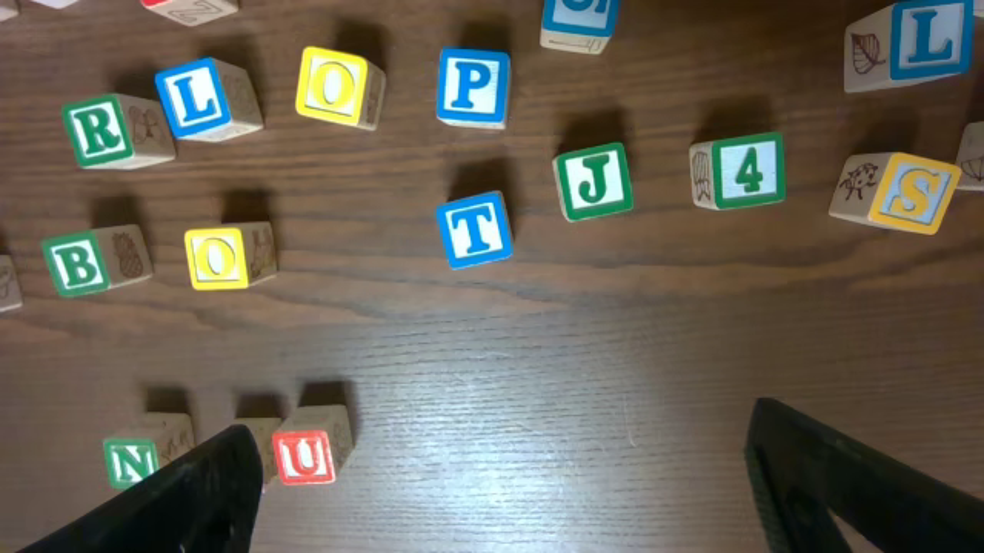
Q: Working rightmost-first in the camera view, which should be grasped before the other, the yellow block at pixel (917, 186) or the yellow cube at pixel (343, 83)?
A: The yellow block
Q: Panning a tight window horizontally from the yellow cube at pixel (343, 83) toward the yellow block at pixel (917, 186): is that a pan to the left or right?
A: Right
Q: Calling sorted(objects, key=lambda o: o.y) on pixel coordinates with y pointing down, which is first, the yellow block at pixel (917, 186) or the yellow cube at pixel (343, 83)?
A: The yellow cube
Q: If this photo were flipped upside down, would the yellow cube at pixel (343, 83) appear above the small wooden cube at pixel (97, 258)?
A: No
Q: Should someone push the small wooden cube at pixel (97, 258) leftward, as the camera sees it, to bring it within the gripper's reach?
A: No
